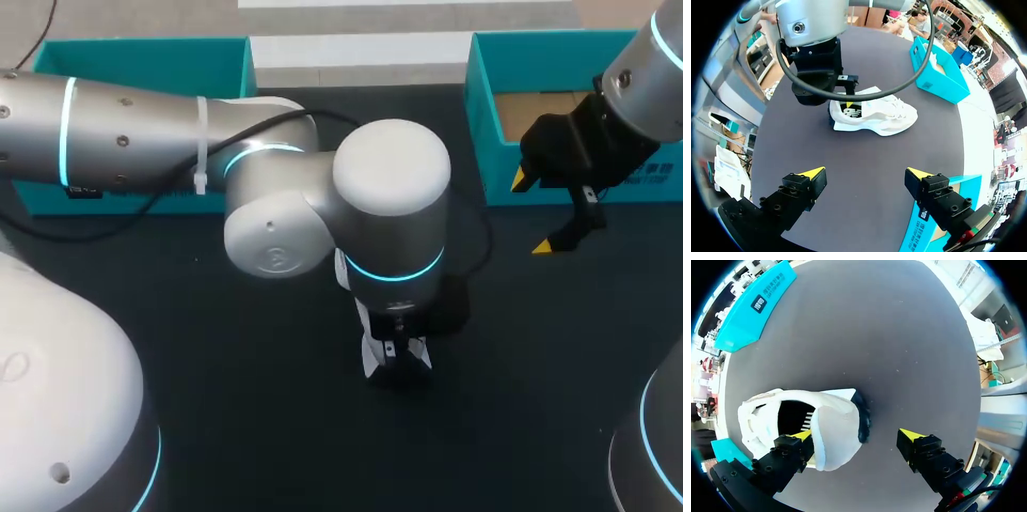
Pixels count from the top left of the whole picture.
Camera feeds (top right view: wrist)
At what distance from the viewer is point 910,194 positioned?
1.042ft

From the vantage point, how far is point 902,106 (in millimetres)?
324

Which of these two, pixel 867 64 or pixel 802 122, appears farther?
pixel 867 64

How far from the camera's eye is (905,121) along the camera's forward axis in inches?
13.06

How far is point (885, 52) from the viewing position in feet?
1.688

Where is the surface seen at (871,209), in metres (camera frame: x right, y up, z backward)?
(0.018, -0.256, -0.286)

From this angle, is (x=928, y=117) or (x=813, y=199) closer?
(x=813, y=199)

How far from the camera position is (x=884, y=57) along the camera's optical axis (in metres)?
0.497

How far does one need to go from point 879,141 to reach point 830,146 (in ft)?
0.513

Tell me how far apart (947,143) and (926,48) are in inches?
21.67

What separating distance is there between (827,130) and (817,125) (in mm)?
39

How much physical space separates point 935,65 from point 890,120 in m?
0.660

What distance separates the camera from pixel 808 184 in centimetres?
7.0

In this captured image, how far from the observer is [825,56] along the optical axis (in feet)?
0.404

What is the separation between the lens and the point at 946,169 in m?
0.367

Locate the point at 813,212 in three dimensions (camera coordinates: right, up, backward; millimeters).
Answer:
(-170, -268, -250)
